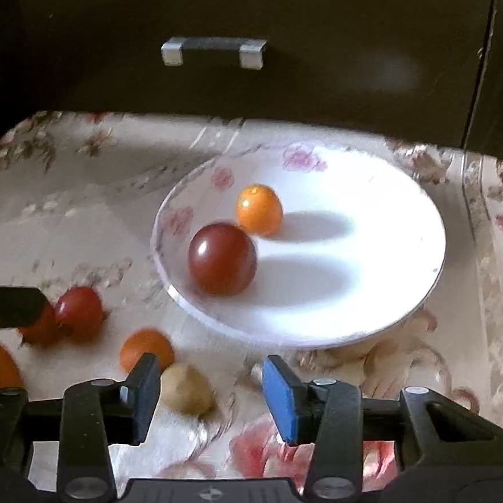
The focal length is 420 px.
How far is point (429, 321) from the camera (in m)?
0.215
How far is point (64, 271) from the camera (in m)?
0.275
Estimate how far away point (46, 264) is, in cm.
28.1
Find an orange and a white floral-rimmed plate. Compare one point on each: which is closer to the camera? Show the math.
Orange: pixel (149, 339), depth: about 20.5 cm
White floral-rimmed plate: pixel (354, 257), depth: about 24.7 cm
Comparison: 20.5 < 24.7
Answer: orange
